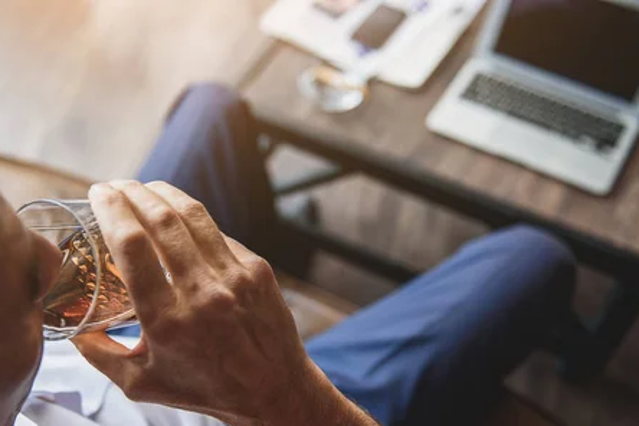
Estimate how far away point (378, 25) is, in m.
1.525
